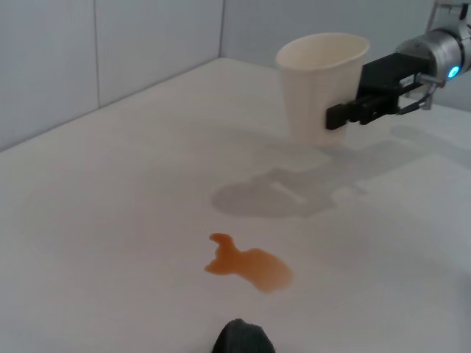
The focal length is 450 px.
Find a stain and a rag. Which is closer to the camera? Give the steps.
Stain: at (249, 265), depth ~ 39.9 cm
Rag: at (243, 337), depth ~ 28.9 cm
Depths: 28.9 < 39.9
Answer: rag
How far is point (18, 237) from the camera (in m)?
0.40
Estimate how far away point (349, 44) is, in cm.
40.3
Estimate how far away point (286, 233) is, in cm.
44.5
